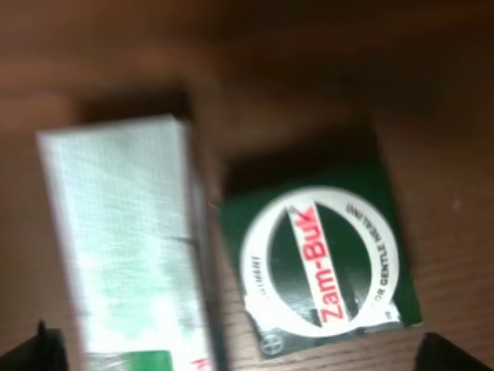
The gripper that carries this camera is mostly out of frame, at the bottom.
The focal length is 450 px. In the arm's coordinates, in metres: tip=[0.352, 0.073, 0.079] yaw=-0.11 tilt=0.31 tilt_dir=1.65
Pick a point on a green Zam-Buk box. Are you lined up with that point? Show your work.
Green Zam-Buk box: at (309, 228)
Spot straight below the gripper: (251, 275)
Offset right in the picture: about 0.021 m
Offset up in the picture: about 0.017 m
Picture right, in the arm's axes = (cos(yaw), sin(yaw)) = (cos(-0.11), sin(-0.11)) = (0.994, -0.110)
Picture up, in the arm's axes = (-sin(yaw), cos(yaw)) = (0.110, 0.994)
Move = offset right * picture right + offset up * picture up = 0.021 * (0.994, -0.110) + 0.017 * (0.110, 0.994) = (0.023, 0.015) m
New position = tip + move = (0.352, 0.073) + (0.023, 0.015) = (0.375, 0.088) m
Length of the move = sqrt(0.023^2 + 0.015^2) = 0.027 m
Lined up (within 0.02 m)? 0.027 >= 0.02, so no
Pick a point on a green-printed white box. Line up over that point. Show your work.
Green-printed white box: at (120, 175)
Spot straight below the gripper: (251, 275)
Offset right in the picture: about -0.047 m
Offset up in the picture: about 0.035 m
Picture right, in the arm's axes = (cos(yaw), sin(yaw)) = (cos(-0.11), sin(-0.11)) = (0.994, -0.110)
Picture up, in the arm's axes = (-sin(yaw), cos(yaw)) = (0.110, 0.994)
Move = offset right * picture right + offset up * picture up = -0.047 * (0.994, -0.110) + 0.035 * (0.110, 0.994) = (-0.043, 0.040) m
New position = tip + move = (0.352, 0.073) + (-0.043, 0.040) = (0.309, 0.113) m
Length of the move = sqrt((-0.043)^2 + 0.040^2) = 0.059 m
Lined up before moving (within 0.02 m)? 0.059 >= 0.02, so no
